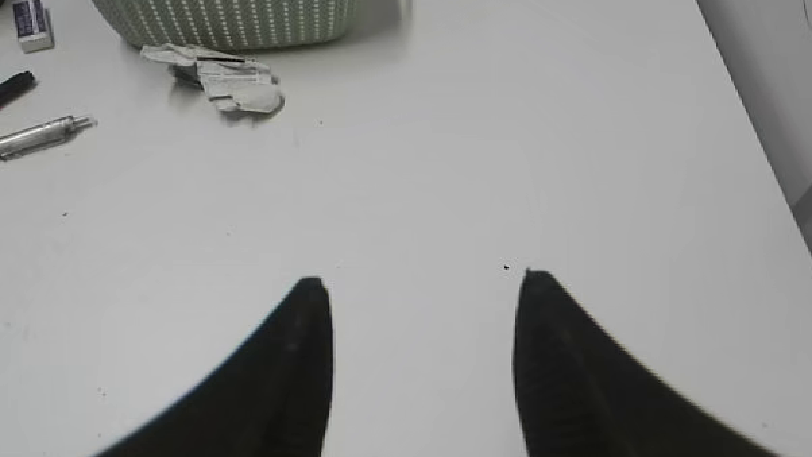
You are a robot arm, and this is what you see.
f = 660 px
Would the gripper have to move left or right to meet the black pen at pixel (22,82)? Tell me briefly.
Left, that's it.

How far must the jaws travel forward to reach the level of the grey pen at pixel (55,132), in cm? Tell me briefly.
Looks like 30.8 centimeters.

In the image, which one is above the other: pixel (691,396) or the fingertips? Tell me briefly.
In the image, the fingertips are above pixel (691,396).

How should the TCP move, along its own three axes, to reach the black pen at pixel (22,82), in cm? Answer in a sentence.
The gripper should go 26.6 centimeters left, 4.6 centimeters down and 34.6 centimeters forward.

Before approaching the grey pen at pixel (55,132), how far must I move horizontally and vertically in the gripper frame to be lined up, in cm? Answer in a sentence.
The alignment correction needed for the grey pen at pixel (55,132) in the gripper's frame is 23.1 centimeters left and 6.9 centimeters down.

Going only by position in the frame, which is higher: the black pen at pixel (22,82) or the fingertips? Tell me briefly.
In the frame, the black pen at pixel (22,82) appears higher than the fingertips.

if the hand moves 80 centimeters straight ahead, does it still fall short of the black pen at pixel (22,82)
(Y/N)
N

